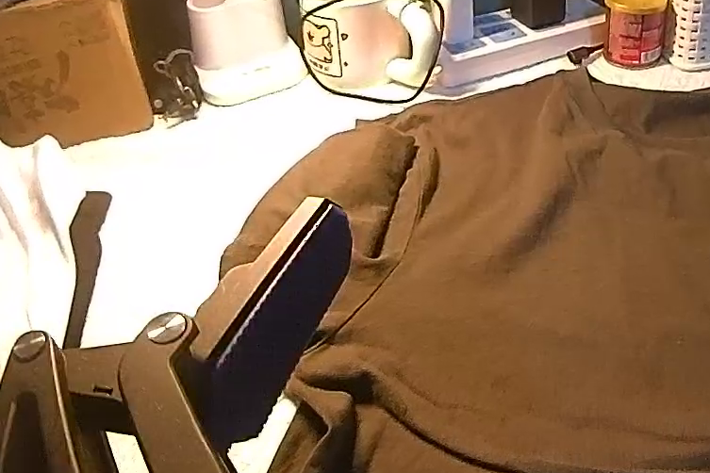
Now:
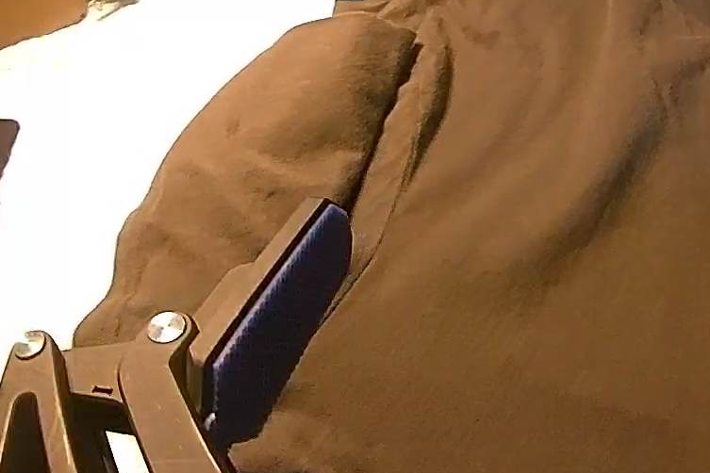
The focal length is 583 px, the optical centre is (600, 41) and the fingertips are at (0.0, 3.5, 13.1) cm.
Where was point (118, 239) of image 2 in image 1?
[226, 255]
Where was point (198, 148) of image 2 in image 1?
[283, 200]
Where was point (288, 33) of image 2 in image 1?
[332, 136]
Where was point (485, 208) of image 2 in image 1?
[467, 233]
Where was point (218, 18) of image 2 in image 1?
[265, 129]
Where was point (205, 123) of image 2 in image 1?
[285, 186]
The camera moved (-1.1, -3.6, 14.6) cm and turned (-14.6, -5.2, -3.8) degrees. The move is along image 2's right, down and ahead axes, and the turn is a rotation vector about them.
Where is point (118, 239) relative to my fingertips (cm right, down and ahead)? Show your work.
Match in image 1: (226, 255)
Lens distortion: too large to triangulate
Depth by eye ≈ 15.1 cm
Right of the camera ≈ -17.9 cm
Down from the camera ≈ 7.4 cm
From the fingertips = (right, down, depth) - fingertips = (-17.9, 7.4, 15.1) - (0.0, 3.5, 13.1) = (-17.9, 3.9, 2.0) cm
Between the fingers? no
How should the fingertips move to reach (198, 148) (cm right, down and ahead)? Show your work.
Match in image 1: (283, 200)
Lens distortion: too large to triangulate
Depth by eye ≈ 18.5 cm
Right of the camera ≈ -15.7 cm
Down from the camera ≈ 4.2 cm
From the fingertips = (right, down, depth) - fingertips = (-15.7, 4.2, 18.5) - (0.0, 3.5, 13.1) = (-15.7, 0.7, 5.4) cm
Between the fingers? no
